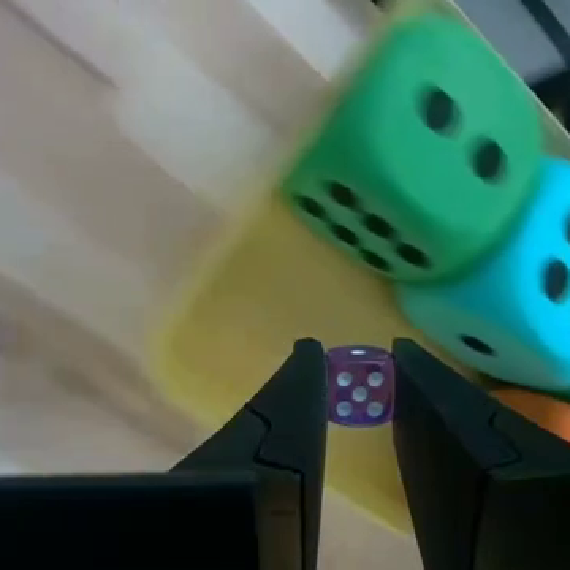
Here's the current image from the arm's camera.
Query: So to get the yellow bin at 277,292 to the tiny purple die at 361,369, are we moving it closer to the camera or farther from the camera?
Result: closer
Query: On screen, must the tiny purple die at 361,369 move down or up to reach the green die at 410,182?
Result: up
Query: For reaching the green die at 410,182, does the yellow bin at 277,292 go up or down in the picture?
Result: up
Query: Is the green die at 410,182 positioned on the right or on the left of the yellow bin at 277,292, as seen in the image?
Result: right
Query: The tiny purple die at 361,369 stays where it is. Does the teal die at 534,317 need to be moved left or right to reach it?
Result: left
